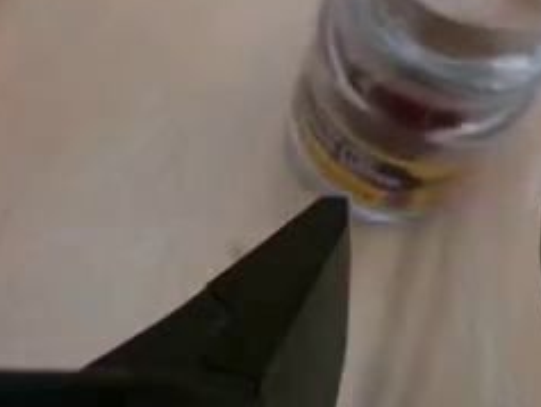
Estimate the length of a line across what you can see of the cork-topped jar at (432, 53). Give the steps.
Actual span ≈ 3.7 cm
Edge pixels: (325, 0), (530, 103)
Apparent span = √((530 - 325)² + (103 - 0)²) = 229 px
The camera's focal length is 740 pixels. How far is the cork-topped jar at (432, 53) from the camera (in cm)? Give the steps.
Depth = focal length · actual span / apparent span = 740 · 3.7 / 229 = 12.0 cm
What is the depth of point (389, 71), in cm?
11.6
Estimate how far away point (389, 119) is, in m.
0.120
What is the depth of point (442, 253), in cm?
14.8
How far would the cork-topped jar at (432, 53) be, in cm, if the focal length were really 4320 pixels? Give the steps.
Depth = focal length · actual span / apparent span = 4320 · 3.7 / 229 = 69.8 cm
